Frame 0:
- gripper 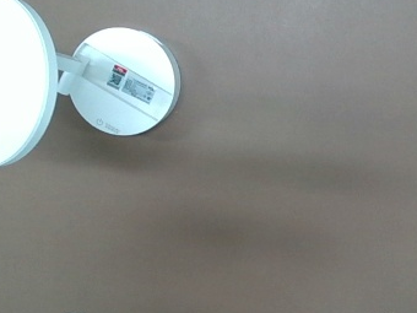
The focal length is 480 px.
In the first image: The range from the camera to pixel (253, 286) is 60 cm.
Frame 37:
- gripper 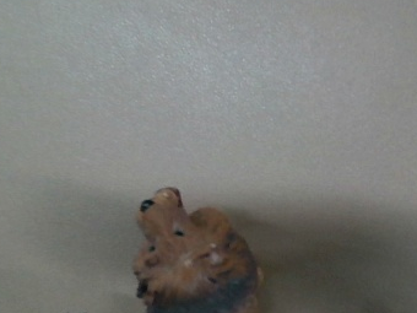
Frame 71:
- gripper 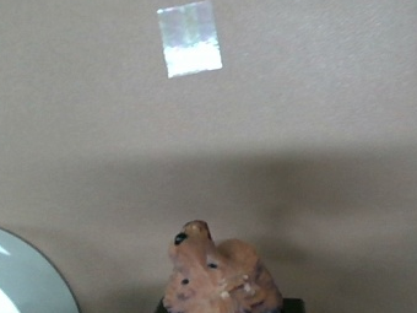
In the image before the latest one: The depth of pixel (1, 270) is 20 cm.
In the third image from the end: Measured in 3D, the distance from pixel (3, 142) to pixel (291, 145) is 33 cm.
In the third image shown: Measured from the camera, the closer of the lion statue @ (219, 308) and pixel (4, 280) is the lion statue @ (219, 308).
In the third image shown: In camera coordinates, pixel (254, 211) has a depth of 22 cm.
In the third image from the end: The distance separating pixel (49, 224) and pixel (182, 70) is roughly 25 cm.
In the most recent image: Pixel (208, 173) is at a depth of 22 cm.
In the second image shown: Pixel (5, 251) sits 20 cm from the camera.
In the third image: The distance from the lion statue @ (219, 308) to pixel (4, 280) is 11 cm.
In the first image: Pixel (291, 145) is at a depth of 56 cm.
